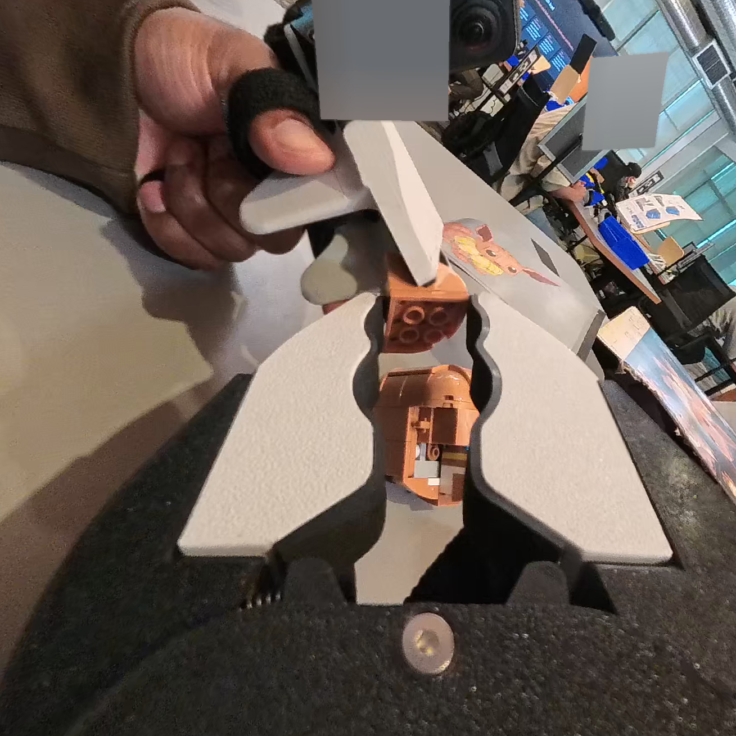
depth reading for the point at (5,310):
17.2 cm
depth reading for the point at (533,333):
10.5 cm
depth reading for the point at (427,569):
22.0 cm
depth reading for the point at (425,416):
21.4 cm
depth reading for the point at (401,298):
12.8 cm
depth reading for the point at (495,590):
20.2 cm
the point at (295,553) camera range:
6.8 cm
